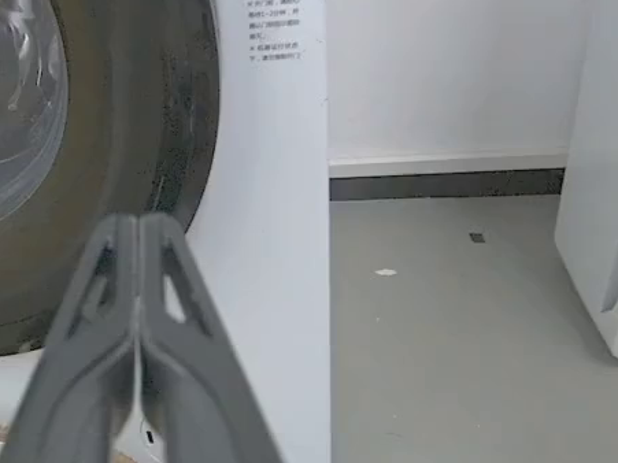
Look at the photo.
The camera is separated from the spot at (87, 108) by 0.393 metres.
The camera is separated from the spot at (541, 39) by 0.934 metres.
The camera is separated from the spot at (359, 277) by 0.950 metres.
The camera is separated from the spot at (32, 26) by 0.425 metres.
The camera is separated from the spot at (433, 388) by 0.799 metres.
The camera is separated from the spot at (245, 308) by 0.522 metres.
